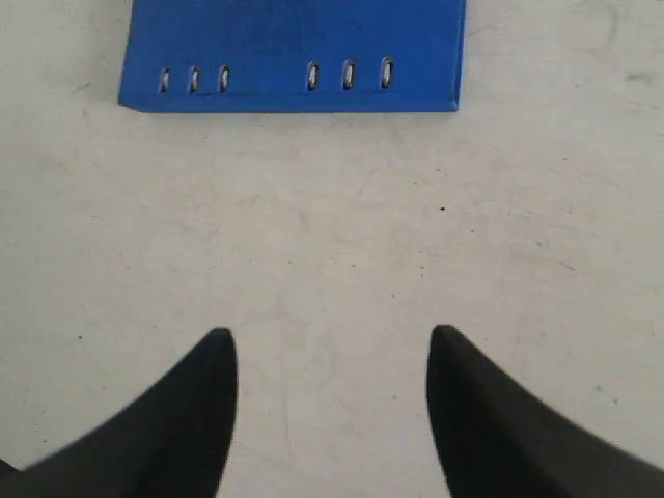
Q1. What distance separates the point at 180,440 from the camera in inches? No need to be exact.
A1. 3in

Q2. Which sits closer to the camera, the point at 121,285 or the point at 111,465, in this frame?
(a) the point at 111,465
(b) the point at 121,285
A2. a

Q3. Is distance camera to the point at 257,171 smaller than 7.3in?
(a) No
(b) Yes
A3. a

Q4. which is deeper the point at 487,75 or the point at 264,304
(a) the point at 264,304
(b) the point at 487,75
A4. a

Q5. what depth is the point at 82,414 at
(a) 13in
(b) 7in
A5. a

